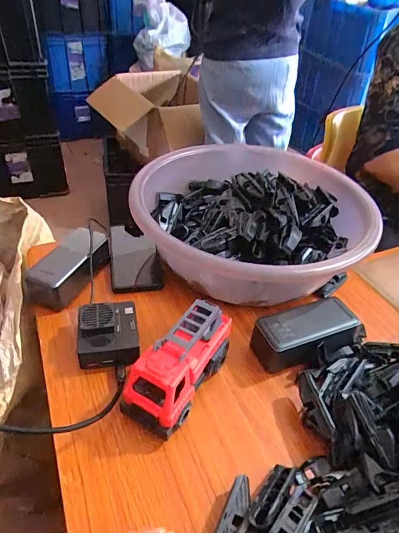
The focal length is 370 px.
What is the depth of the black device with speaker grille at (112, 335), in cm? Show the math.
Endpoints: (108, 302), (108, 367)
Actual size ~ 7.8 cm
Apparent size = 367 - 302 = 65 px
Depth = focal length * actual size / apparent size = 370 * 7.8 / 65 = 44.4 cm
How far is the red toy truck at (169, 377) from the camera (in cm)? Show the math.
Endpoints: (217, 305), (138, 422)
Actual size ~ 15.2 cm
Apparent size = sqrt((217 - 138)**2 + (422 - 305)**2) = 141 px
Depth = focal length * actual size / apparent size = 370 * 15.2 / 141 = 39.9 cm
